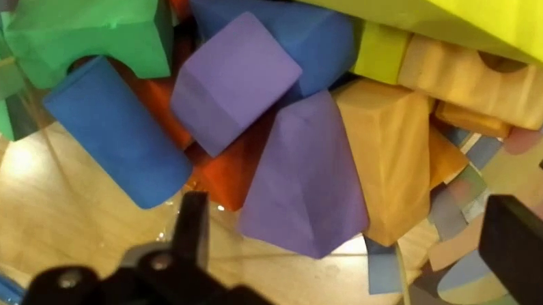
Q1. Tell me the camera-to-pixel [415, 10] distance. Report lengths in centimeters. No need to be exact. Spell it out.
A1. Nineteen centimetres.

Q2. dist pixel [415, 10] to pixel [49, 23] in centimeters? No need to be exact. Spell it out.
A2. Seventeen centimetres.

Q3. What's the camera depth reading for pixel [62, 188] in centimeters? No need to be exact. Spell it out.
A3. Thirty-six centimetres.

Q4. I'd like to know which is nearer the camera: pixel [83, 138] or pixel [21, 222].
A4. Pixel [83, 138].

